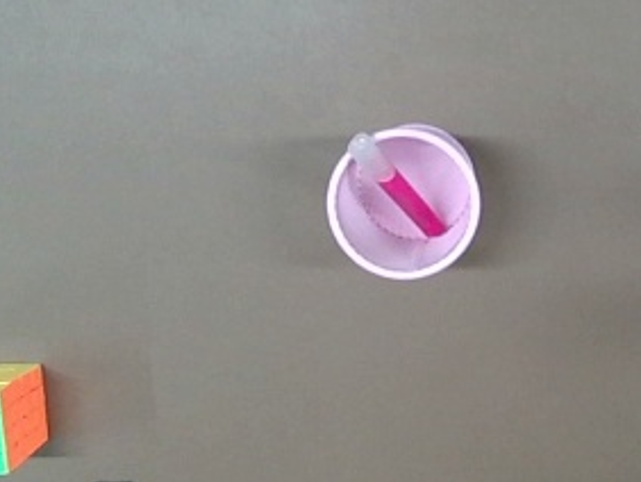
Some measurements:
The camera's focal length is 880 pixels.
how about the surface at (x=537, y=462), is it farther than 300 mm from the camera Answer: Yes
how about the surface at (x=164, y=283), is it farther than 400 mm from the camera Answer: Yes
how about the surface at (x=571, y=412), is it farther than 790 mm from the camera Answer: No
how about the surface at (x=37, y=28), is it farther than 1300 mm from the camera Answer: No
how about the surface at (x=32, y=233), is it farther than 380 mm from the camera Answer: Yes
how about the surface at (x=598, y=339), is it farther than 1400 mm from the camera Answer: No
